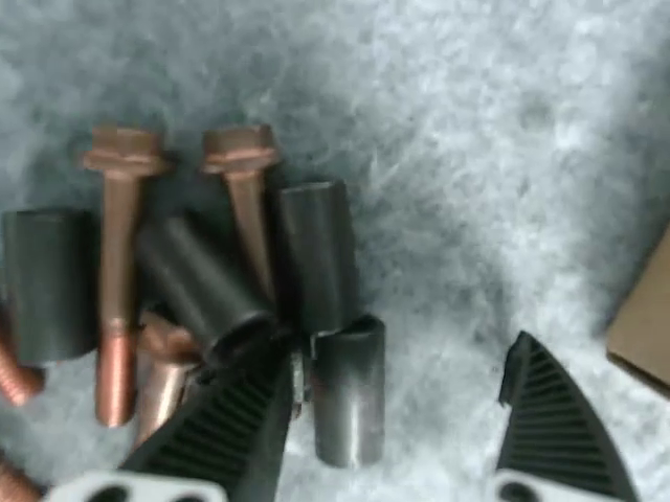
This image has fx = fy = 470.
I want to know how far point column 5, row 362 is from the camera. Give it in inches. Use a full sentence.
Along the camera's viewing axis, point column 5, row 362 is 4.8 in out.

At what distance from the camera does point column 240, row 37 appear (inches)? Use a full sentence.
In camera coordinates, point column 240, row 37 has a depth of 4.7 in.

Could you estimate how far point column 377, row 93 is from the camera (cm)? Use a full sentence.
The camera sees point column 377, row 93 at a depth of 12.3 cm.

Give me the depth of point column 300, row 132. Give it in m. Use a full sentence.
Along the camera's viewing axis, point column 300, row 132 is 0.124 m out.

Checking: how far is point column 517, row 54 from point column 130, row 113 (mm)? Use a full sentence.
The segment joining point column 517, row 54 and point column 130, row 113 has a length of 101 mm.

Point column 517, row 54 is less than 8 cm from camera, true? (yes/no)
no

